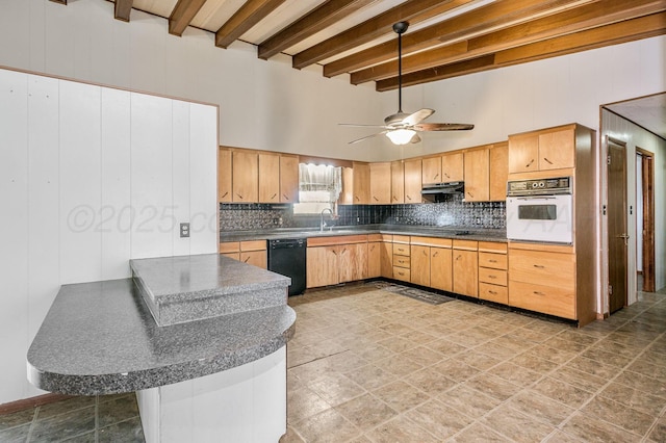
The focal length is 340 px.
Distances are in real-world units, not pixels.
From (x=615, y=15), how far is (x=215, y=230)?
445 cm

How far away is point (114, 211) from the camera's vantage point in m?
2.64

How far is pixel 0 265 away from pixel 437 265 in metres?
5.00

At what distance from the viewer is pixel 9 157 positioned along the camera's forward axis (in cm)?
231

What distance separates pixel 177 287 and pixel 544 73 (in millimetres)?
5265

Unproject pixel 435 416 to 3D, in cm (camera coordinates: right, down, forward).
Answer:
(69, 131, 229)

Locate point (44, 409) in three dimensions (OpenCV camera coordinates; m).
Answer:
(-2.05, 1.33, 2.43)

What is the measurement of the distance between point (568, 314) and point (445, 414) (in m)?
2.59

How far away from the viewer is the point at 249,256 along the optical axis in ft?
16.1

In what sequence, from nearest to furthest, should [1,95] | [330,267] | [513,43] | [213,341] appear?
[213,341] < [1,95] < [513,43] < [330,267]

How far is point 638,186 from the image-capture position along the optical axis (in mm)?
5594

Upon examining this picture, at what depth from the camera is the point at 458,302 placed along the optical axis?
5.06 meters

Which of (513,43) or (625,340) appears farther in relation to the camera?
(513,43)

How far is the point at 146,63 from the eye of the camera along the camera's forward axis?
14.4 feet

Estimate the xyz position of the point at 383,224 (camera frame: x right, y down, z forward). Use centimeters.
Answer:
(107, 5, 723)

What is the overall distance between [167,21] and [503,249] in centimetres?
539

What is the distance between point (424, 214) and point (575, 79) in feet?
9.94

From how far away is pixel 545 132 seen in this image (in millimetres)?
4172

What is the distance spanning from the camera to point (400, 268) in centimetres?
606

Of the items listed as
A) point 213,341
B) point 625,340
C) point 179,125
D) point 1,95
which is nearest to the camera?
point 213,341

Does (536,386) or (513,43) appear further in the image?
(513,43)

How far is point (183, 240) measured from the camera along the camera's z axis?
2.95 m

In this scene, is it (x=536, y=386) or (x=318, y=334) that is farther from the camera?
(x=318, y=334)
